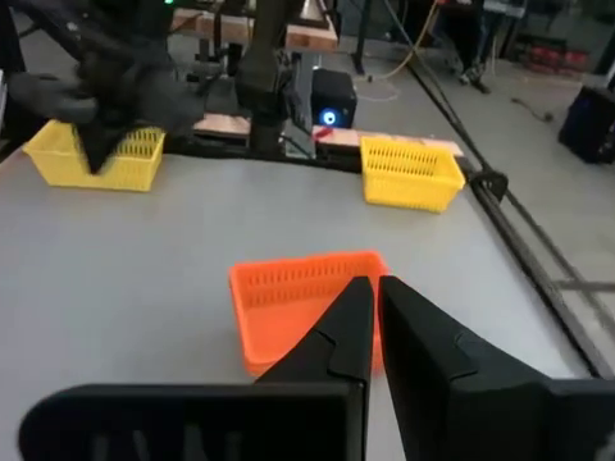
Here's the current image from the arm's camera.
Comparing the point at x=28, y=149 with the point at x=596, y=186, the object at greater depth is the point at x=596, y=186.
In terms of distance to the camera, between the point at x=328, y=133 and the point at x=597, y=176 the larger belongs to the point at x=597, y=176.
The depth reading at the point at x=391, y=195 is 631 mm.
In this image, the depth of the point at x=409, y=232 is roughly 591 mm.
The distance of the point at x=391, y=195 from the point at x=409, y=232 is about 71 mm.
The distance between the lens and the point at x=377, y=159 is 701 mm.
